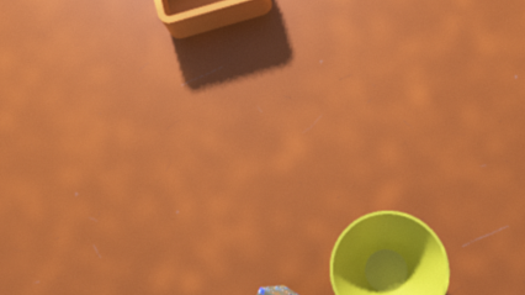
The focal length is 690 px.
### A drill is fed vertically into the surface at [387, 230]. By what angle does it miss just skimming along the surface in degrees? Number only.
35

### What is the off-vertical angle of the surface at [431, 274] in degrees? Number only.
35

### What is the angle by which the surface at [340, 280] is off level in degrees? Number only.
57

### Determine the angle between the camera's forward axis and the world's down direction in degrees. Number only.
13

